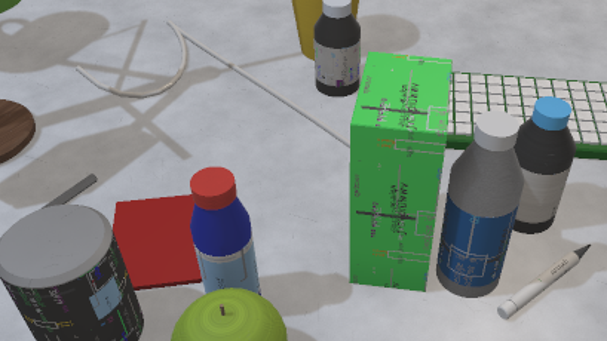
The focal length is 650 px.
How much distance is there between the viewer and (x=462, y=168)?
0.467 metres

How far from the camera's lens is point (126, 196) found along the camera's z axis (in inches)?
25.43

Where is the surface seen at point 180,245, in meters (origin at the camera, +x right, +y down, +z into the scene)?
(-0.105, 0.066, 0.589)

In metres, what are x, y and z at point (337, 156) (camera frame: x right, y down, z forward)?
(0.037, -0.014, 0.677)

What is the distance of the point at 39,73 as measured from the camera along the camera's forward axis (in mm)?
808

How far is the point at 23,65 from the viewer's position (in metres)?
0.821

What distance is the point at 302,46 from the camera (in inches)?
32.08

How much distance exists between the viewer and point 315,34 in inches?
28.31

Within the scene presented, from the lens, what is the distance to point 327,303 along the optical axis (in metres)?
0.539

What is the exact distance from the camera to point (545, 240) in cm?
57.6

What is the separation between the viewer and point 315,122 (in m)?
0.713
